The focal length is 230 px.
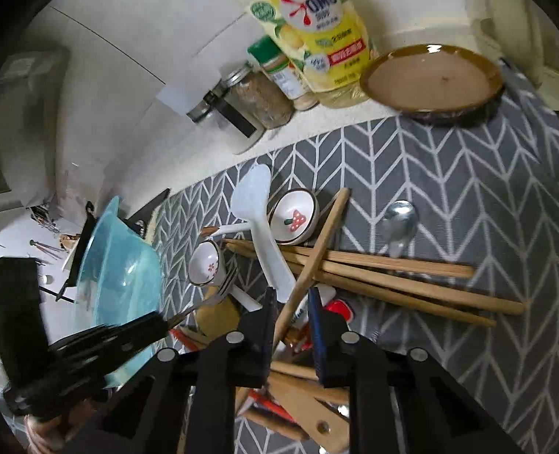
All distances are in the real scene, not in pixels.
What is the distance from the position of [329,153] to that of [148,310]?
347 mm

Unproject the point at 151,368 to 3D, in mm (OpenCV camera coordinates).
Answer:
(-48, 50, 61)

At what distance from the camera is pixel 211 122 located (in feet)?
0.884

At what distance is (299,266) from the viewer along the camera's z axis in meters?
0.171

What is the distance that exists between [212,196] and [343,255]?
0.217 metres

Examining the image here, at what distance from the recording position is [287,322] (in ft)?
0.450

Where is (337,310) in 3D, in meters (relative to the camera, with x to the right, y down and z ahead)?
(0.039, 0.056, 0.142)

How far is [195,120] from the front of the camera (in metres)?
0.270

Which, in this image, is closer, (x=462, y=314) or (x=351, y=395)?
(x=351, y=395)

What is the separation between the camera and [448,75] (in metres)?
0.139

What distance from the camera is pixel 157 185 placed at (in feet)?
1.762

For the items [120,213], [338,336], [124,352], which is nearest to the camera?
[338,336]

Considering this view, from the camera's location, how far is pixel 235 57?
10.15 inches

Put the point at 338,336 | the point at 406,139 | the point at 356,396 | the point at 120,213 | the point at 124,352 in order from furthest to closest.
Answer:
the point at 120,213 > the point at 406,139 > the point at 124,352 > the point at 338,336 > the point at 356,396

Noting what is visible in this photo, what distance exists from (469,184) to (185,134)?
1.553 feet

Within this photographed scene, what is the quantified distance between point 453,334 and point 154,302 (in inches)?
14.48

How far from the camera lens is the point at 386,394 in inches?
1.96

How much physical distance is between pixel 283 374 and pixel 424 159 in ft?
0.602

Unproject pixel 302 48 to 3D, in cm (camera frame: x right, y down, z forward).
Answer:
(1.9, -17.4, 16.8)

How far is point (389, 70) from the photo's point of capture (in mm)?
173

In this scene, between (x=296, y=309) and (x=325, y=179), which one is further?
(x=325, y=179)

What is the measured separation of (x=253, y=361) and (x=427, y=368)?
65 millimetres

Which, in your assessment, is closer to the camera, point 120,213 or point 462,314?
point 462,314
